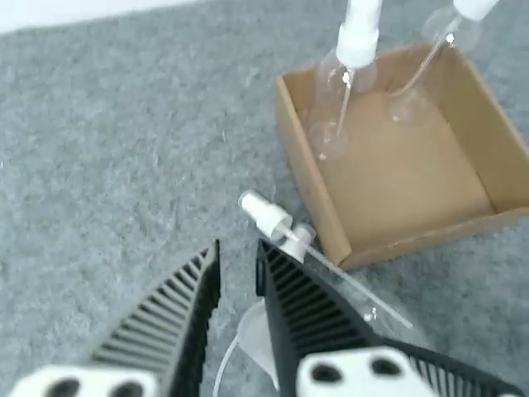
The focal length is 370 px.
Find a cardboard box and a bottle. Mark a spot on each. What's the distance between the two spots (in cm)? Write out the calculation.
Cardboard box: at (443, 178), depth ≈ 31.3 cm
Bottle: at (348, 69), depth ≈ 23.7 cm
Gap across the image ≈ 11.6 cm
Depth gap = 31.3 − 23.7 = 7.6 cm
Distance = √(gap across the image² + depth gap²) = √(11.6² + 7.6²) = 13.9 cm
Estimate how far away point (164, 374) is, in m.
0.08
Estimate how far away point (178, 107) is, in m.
0.34
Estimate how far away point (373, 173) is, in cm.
31.7
